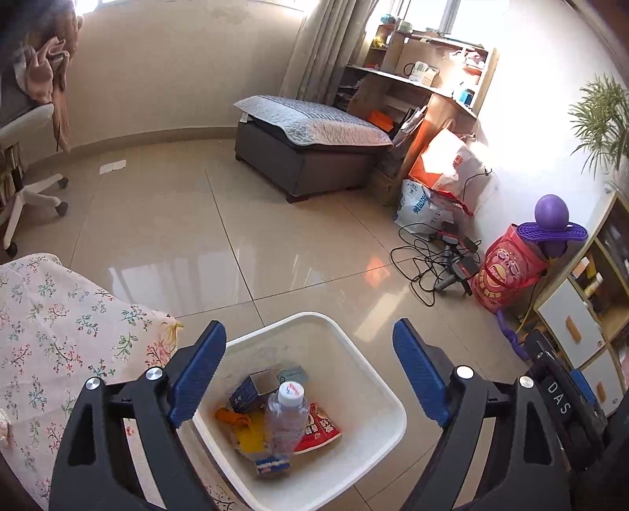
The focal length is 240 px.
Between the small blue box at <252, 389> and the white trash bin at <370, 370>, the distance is 19.4 cm.
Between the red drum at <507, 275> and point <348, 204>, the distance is 82.7 cm.
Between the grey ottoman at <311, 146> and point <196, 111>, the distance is 102.0 cm.
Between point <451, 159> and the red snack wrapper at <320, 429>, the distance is 116.1 cm.
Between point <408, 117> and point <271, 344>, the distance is 120.1 cm.
